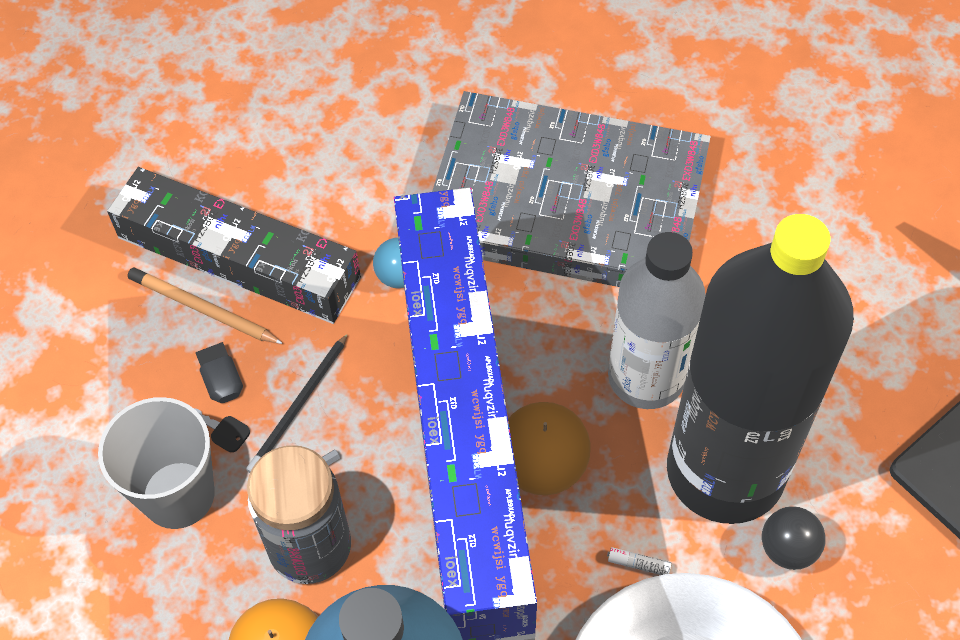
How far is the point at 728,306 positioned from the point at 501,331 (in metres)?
0.309

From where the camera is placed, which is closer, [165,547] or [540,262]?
[165,547]

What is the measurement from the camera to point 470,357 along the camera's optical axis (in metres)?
0.873

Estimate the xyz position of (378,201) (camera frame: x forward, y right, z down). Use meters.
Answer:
(1.175, -0.083, -0.097)

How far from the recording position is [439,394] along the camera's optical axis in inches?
33.88

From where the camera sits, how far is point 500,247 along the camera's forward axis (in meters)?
1.123

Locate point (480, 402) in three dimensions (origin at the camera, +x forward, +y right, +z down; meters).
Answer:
(0.858, 0.000, 0.049)

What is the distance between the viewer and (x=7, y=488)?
41.47 inches

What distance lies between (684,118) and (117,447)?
54.3 cm

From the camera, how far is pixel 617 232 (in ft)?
3.690

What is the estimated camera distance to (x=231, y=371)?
1082mm

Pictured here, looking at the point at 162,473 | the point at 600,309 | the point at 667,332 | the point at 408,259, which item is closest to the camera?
the point at 408,259

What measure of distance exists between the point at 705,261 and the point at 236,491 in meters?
0.408

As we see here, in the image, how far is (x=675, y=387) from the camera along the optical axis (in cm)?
105.8

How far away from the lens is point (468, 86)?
4.046 ft

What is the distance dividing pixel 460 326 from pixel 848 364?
0.362 m

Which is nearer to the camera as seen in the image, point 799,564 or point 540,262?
point 799,564
